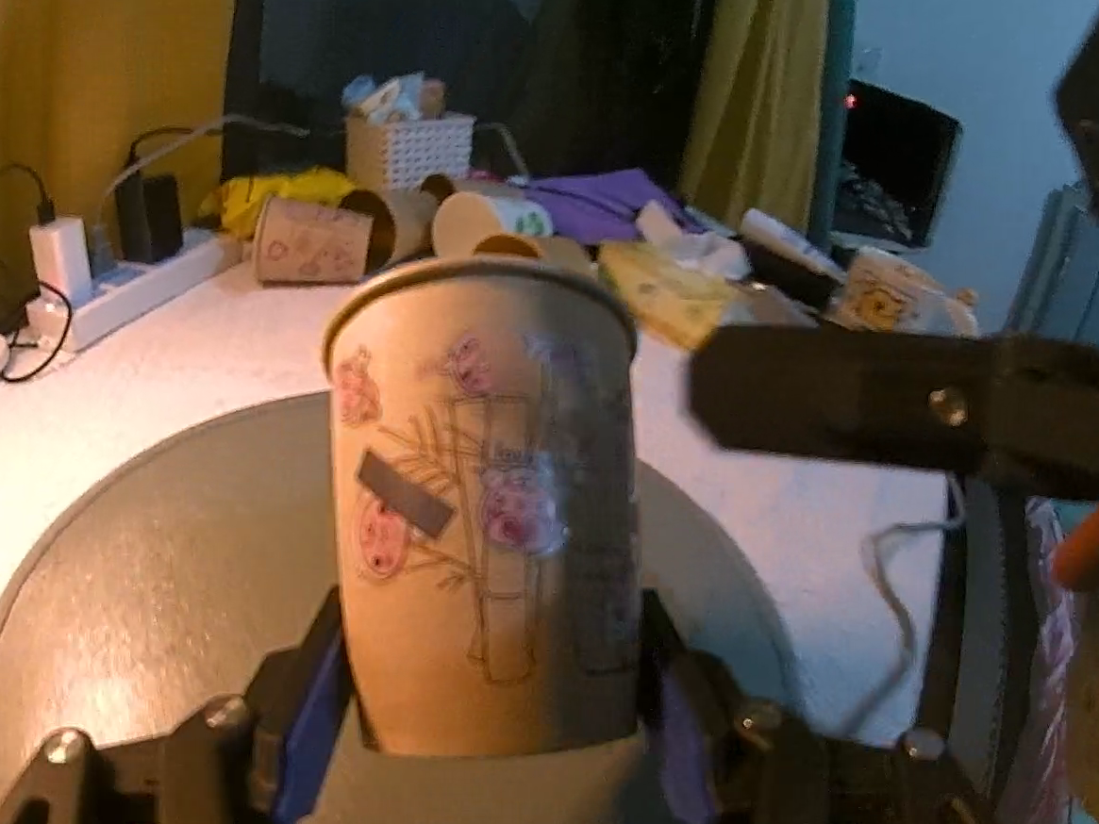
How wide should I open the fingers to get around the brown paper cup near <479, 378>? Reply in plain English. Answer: The brown paper cup near <479, 378> is roughly 2.1 in across.
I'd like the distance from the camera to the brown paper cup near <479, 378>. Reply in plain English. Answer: Looking through the camera, the brown paper cup near <479, 378> is about 3.7 in away.
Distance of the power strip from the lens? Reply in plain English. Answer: The estimated depth of the power strip from the camera is 14.0 in.
